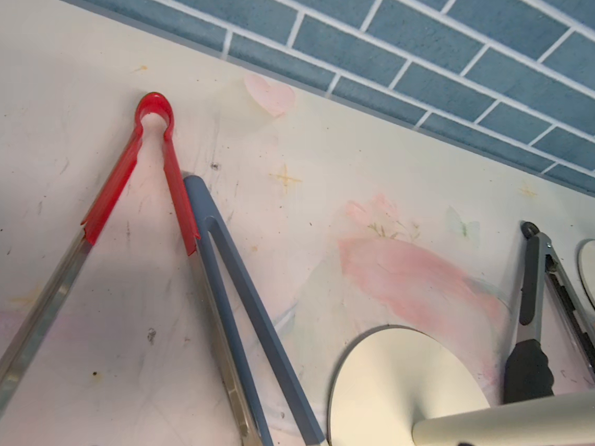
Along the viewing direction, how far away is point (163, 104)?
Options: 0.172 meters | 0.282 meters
0.282 meters
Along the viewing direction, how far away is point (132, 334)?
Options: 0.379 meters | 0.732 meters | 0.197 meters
0.197 meters
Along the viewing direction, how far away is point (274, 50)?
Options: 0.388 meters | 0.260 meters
0.388 meters
